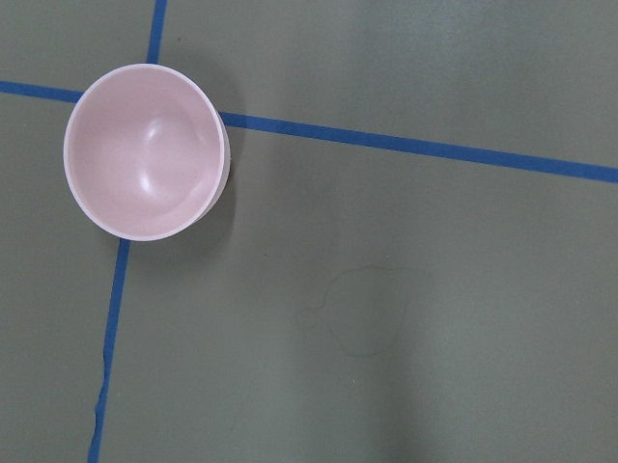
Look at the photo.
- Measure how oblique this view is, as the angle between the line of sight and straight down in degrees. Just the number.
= 10
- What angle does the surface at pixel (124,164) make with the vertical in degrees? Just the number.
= 47
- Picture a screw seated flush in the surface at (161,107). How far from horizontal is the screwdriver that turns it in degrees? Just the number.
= 27
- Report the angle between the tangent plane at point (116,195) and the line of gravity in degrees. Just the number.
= 27
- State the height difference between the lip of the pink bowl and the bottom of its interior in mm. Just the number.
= 53
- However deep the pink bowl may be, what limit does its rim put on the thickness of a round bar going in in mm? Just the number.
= 114
